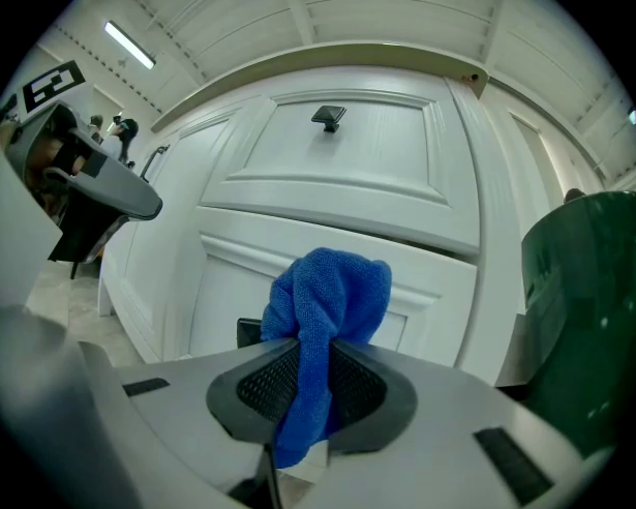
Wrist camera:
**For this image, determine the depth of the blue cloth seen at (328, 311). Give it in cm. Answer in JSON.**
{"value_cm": 9.8}

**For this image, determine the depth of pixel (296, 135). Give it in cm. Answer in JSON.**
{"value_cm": 15.7}

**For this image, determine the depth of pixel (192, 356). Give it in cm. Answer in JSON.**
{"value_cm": 12.8}

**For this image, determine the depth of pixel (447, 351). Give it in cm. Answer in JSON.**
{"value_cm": 8.3}

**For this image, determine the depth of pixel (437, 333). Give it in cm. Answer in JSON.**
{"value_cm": 8.8}

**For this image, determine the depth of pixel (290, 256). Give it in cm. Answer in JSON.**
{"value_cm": 12.1}

